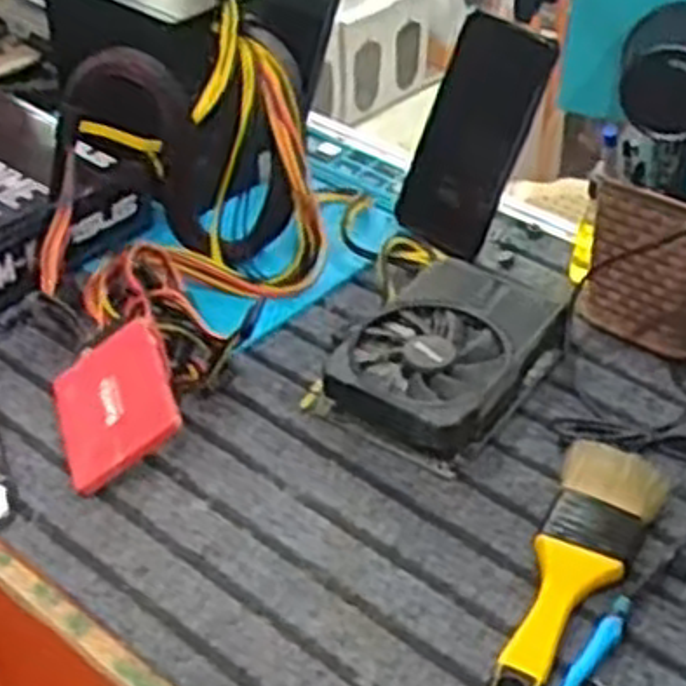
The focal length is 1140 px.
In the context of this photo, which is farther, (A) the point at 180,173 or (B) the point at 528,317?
(A) the point at 180,173

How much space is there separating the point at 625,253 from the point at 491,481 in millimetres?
175

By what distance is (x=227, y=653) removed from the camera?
553mm

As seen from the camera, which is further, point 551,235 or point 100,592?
point 551,235

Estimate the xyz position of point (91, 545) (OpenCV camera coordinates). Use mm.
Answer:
(-133, 108, 610)

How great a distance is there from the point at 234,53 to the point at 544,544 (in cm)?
39.6

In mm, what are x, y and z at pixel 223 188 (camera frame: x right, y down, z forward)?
(-81, -105, 789)

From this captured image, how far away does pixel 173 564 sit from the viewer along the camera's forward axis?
23.59 inches

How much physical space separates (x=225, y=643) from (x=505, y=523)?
0.544ft

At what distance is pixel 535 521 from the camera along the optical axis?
0.62m

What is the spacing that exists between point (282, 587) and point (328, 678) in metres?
0.06

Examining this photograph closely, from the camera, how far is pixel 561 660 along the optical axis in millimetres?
541

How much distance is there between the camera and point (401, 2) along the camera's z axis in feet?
4.50

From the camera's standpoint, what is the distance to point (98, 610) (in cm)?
58.0

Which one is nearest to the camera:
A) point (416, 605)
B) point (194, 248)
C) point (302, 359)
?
point (416, 605)

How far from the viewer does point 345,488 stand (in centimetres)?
64.5

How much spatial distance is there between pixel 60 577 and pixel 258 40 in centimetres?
39.4

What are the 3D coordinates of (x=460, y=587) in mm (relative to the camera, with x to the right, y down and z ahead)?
(61, 127, 587)

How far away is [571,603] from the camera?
56.6 cm

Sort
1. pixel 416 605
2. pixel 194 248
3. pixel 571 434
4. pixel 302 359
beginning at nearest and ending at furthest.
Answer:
pixel 416 605 < pixel 571 434 < pixel 302 359 < pixel 194 248

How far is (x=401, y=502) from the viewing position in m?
0.64

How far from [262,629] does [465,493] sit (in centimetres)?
14.3

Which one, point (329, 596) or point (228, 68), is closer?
point (329, 596)
